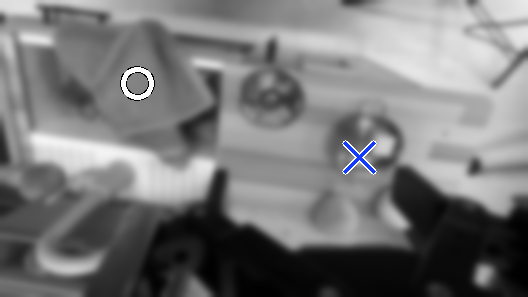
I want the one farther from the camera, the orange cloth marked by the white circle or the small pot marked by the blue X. I think the small pot.
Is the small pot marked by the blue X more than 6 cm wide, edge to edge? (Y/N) Y
